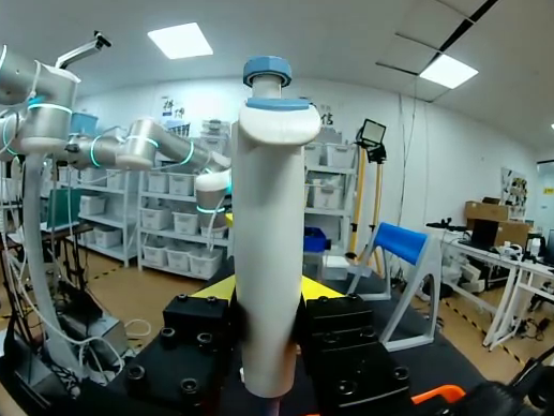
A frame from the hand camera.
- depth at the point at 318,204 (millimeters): 2205
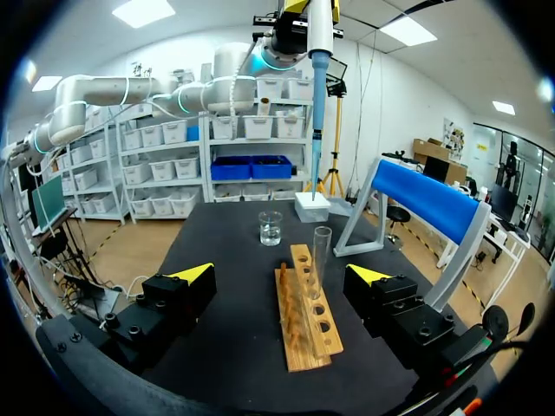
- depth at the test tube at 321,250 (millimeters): 212
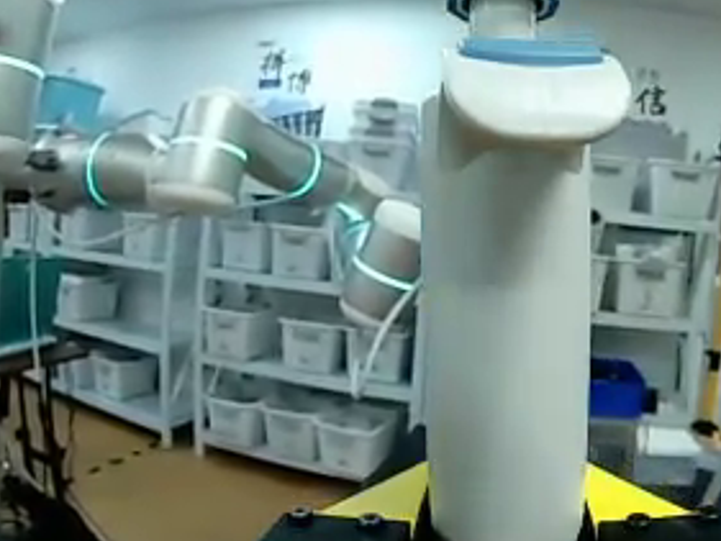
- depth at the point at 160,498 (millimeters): 2118
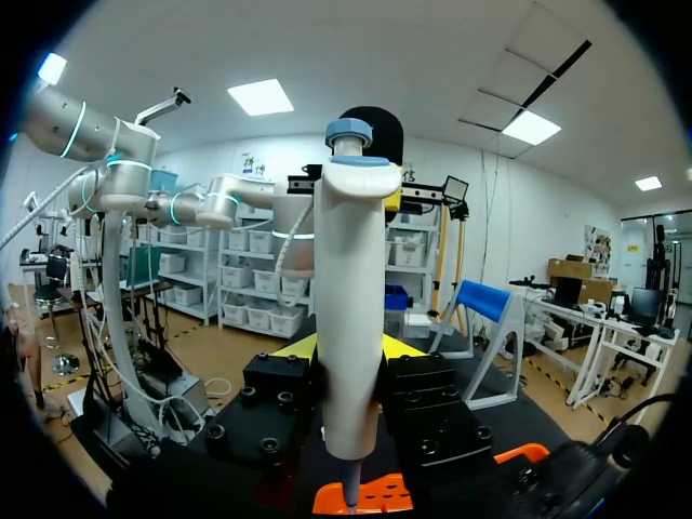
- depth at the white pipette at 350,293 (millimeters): 88
